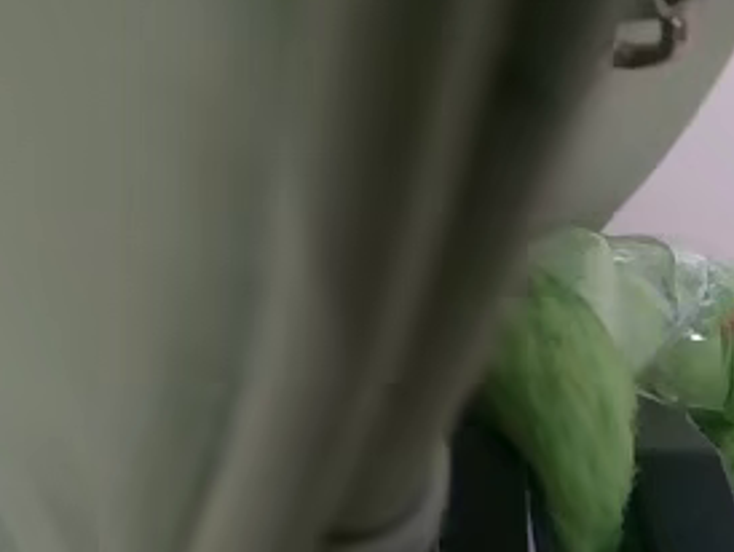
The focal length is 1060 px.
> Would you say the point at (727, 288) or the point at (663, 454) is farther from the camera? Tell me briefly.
That would be the point at (727, 288).
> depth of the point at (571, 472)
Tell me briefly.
It's about 68 millimetres away.
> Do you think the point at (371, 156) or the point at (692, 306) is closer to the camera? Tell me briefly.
The nearer one is the point at (371, 156).
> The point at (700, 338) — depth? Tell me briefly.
It's about 95 millimetres away.
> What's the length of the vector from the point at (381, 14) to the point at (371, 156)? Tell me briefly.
About 8 millimetres.
